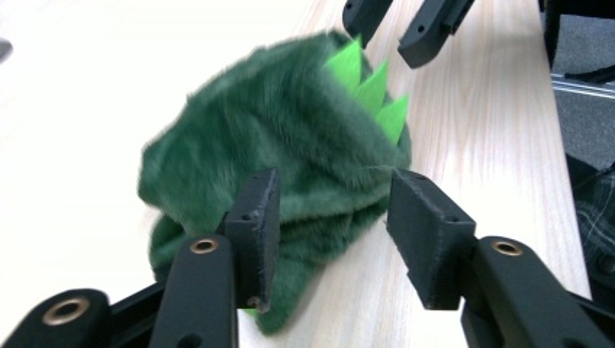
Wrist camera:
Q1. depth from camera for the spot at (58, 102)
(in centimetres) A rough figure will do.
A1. 27 centimetres

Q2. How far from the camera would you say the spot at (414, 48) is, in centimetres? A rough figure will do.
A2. 14 centimetres

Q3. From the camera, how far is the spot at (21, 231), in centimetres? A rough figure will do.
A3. 20 centimetres

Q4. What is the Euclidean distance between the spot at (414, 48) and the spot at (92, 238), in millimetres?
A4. 215 millimetres

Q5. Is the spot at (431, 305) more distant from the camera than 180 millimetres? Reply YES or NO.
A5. NO

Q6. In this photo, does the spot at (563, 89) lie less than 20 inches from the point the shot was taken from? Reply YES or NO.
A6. NO

